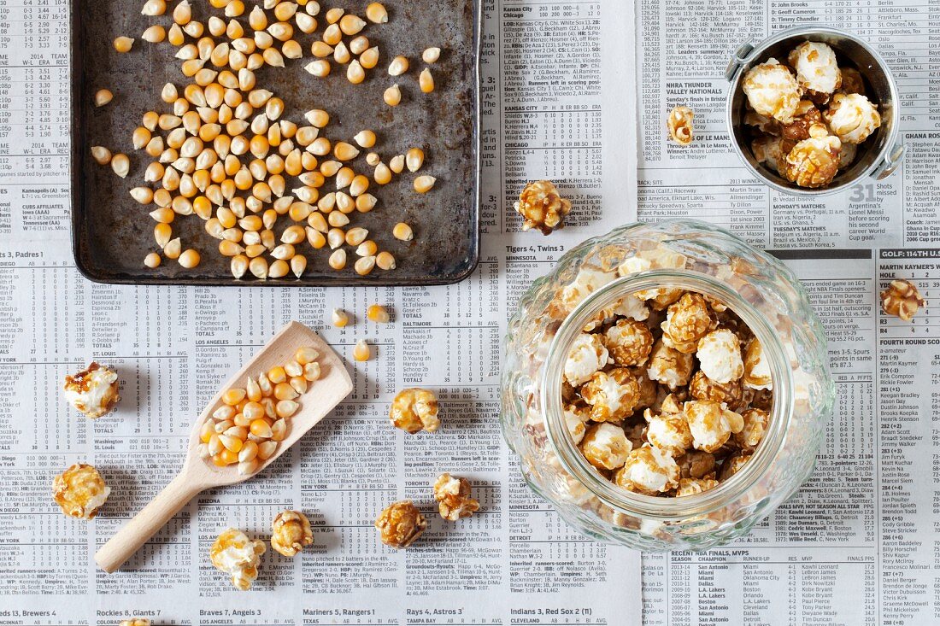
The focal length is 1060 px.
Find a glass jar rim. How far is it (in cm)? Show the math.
Position in the image: (649, 501)
Edge pixels: (547, 354), (784, 442)
Apparent size = sqrt((784 - 547)**2 + (442 - 354)**2) = 253 px
Actual size ~ 9.4 cm
Depth = focal length * actual size / apparent size = 1060 * 9.4 / 253 = 39.4 cm
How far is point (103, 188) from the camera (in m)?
0.478
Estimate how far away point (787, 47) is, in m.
0.458
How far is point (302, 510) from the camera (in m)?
0.486
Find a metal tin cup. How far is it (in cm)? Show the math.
Position in the image: (877, 90)
Edge pixels: (731, 62), (903, 147)
Apparent size = sqrt((903 - 731)**2 + (147 - 62)**2) = 192 px
Actual size ~ 8.3 cm
Depth = focal length * actual size / apparent size = 1060 * 8.3 / 192 = 45.8 cm
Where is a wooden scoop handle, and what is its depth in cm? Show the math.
Position in the image: (148, 522)
Edge pixels: (100, 566), (193, 480)
Apparent size = sqrt((193 - 100)**2 + (566 - 480)**2) = 127 px
Actual size ~ 5.7 cm
Depth = focal length * actual size / apparent size = 1060 * 5.7 / 127 = 47.6 cm
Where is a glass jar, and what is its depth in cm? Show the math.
Position in the image: (599, 293)
Edge pixels: (503, 429), (825, 336)
Apparent size = sqrt((825 - 503)**2 + (429 - 336)**2) = 335 px
Actual size ~ 13.1 cm
Depth = focal length * actual size / apparent size = 1060 * 13.1 / 335 = 41.5 cm
